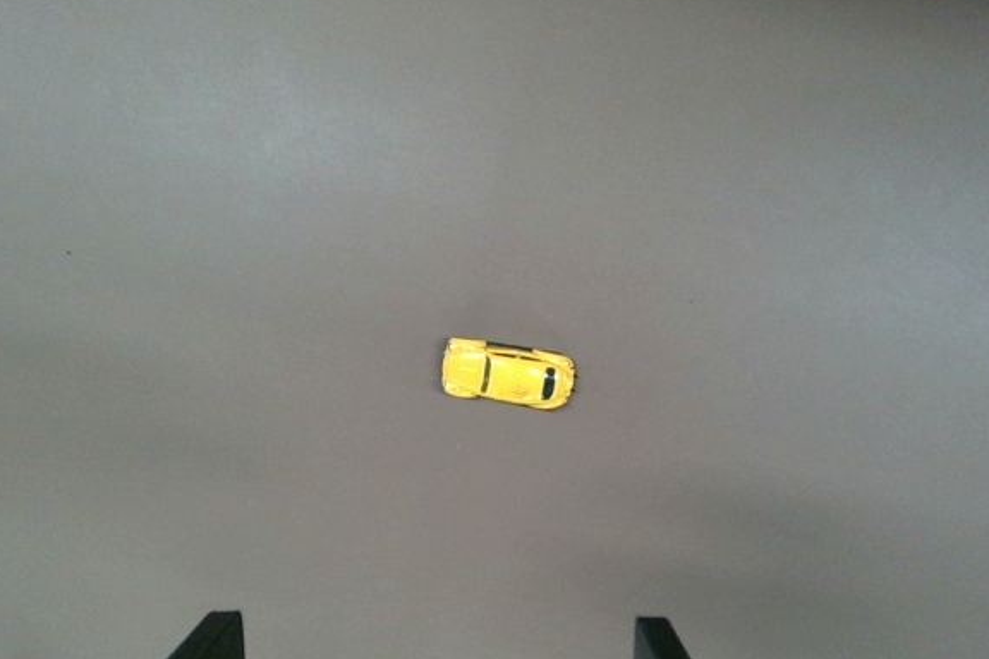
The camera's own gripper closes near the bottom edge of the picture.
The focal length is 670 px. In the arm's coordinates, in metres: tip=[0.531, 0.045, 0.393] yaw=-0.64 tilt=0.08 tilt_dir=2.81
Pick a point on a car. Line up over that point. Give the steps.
Car: at (524, 376)
Where the gripper would land: (503, 400)
Offset right in the image ≈ 0.017 m
Offset up in the image ≈ 0.019 m
Image right, in the arm's axes = (cos(yaw), sin(yaw)) = (cos(-0.64), sin(-0.64)) = (0.802, -0.597)
Image up, in the arm's axes = (-sin(yaw), cos(yaw)) = (0.597, 0.802)
Move = offset right × image right + offset up × image up = 0.017 × (0.802, -0.597) + 0.019 × (0.597, 0.802) = (0.025, 0.005) m
New position = tip + move = (0.531, 0.045) + (0.025, 0.005) = (0.556, 0.050) m
Length of the move = √(0.025² + 0.005²) = 0.025 m
Lined up already (within 0.02 m)? 0.025 ≥ 0.02, so no
